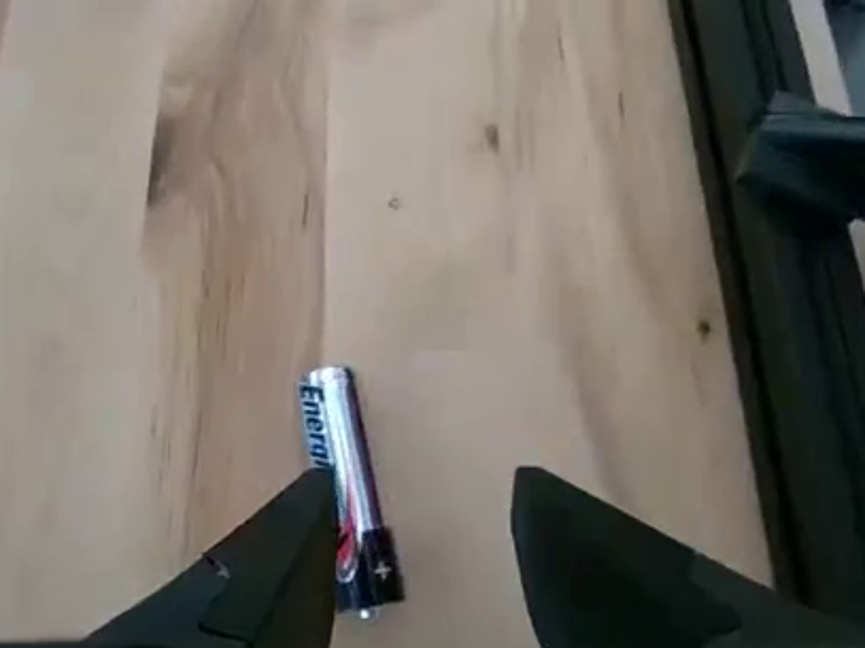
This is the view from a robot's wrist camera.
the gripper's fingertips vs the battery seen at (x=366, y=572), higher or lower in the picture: higher
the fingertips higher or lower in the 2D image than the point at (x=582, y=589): higher
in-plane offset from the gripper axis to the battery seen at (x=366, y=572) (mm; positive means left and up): (+10, -28)
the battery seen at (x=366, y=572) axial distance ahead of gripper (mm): 18
